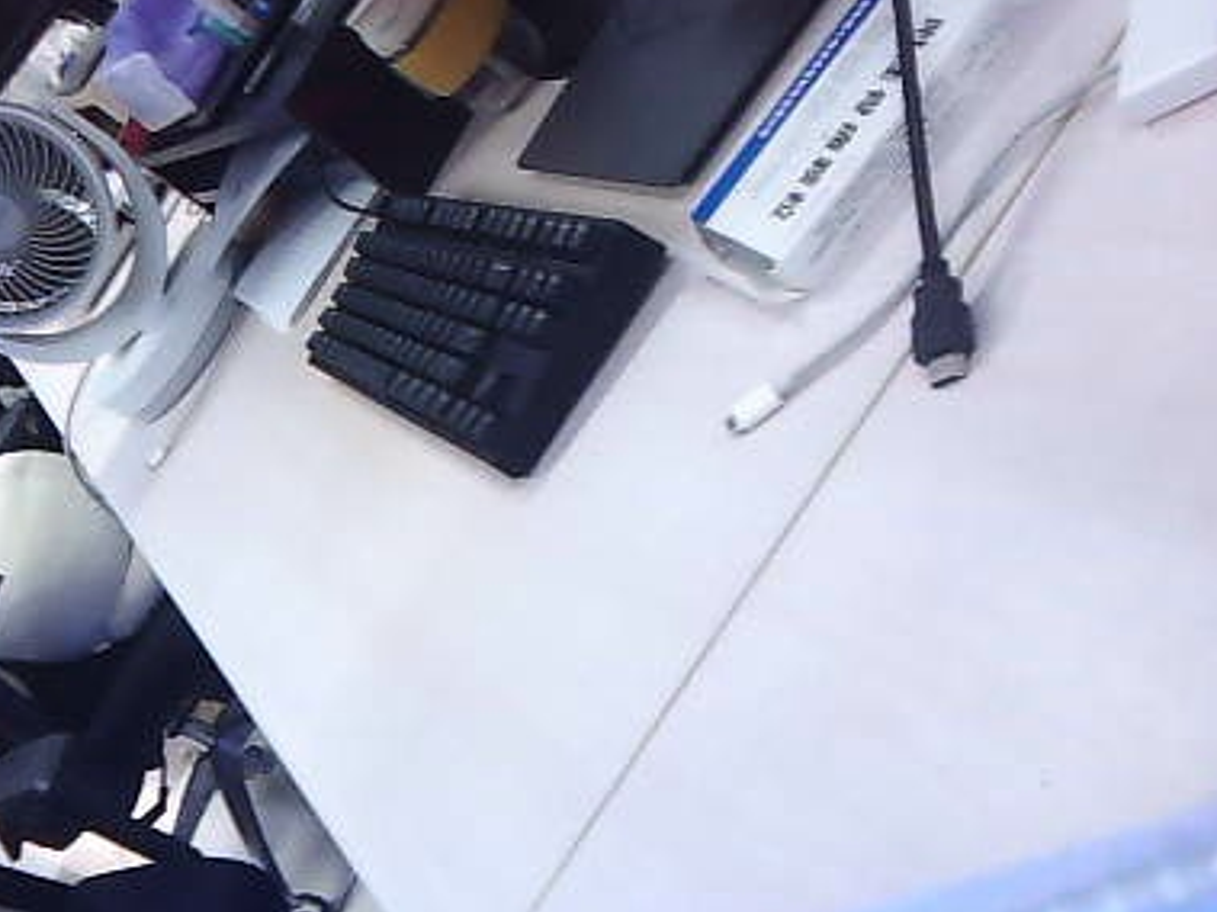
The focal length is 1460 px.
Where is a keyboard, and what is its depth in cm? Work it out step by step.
Position in the image: (476, 313)
Edges: (417, 422), (535, 212)
Size in the image = √((535 − 417)² + (422 − 212)²) = 241 px
Actual size ≈ 12.9 cm
Distance = focal length × actual size ÷ size in the image = 1460 × 12.9 ÷ 241 = 78.1 cm
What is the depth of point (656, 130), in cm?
78.9
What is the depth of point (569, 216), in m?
0.755
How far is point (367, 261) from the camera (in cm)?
99.2
